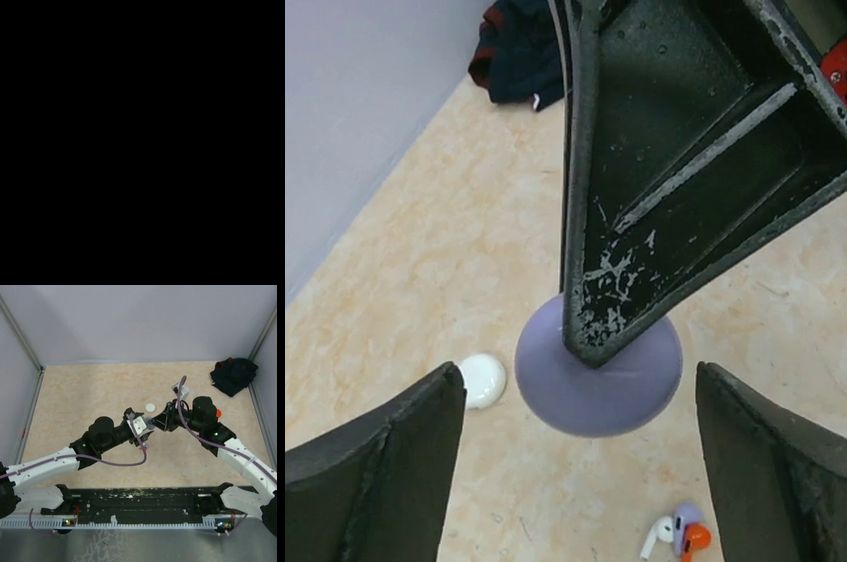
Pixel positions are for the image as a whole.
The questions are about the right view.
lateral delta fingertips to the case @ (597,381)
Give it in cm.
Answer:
0.4 cm right.
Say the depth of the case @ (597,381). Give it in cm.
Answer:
13.5 cm.
